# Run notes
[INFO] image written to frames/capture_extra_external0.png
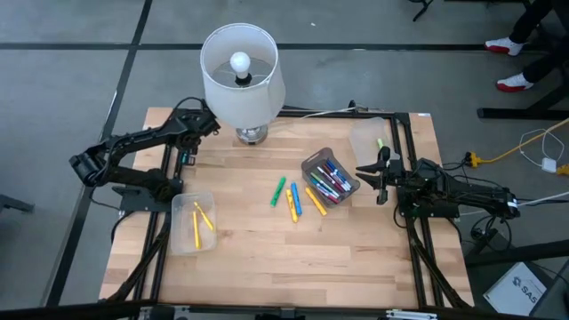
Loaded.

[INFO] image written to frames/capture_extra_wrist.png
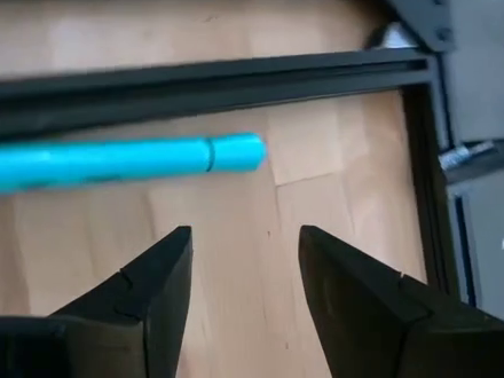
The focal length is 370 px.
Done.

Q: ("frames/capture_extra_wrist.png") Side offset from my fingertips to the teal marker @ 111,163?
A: Left 0.044 m
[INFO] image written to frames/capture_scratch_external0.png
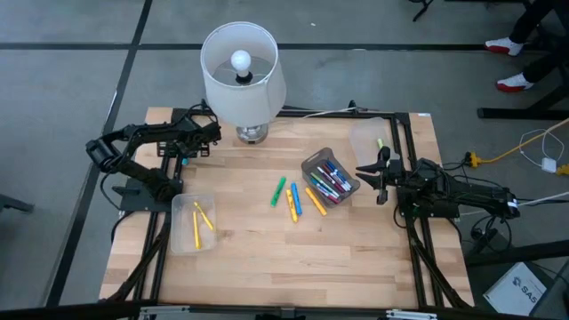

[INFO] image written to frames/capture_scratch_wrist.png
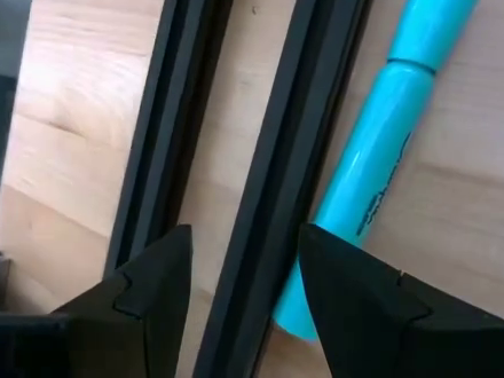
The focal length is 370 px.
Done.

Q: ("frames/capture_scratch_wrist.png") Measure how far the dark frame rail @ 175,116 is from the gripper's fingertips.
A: 0.062 m
